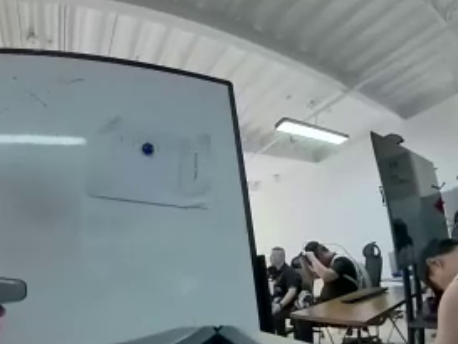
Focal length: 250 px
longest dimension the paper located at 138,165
Approx. 0.304 metres
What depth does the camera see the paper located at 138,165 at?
Approx. 0.595 metres
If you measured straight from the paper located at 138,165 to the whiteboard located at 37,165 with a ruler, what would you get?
Approx. 0.232 metres
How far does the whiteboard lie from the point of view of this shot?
Approx. 0.489 metres
